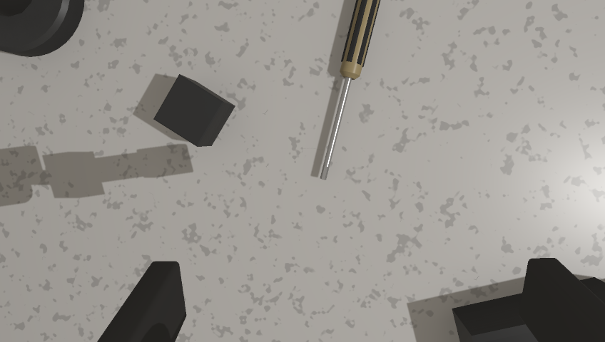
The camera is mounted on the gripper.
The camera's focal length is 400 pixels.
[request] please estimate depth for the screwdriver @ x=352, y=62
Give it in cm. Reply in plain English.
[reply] Looks like 28.2 cm.
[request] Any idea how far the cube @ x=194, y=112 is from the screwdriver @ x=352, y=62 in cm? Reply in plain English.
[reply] About 11.4 cm, straight-line.
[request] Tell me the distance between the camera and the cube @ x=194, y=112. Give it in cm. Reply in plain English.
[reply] About 27.2 cm.
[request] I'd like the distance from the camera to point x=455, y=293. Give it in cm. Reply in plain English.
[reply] Around 30.6 cm.
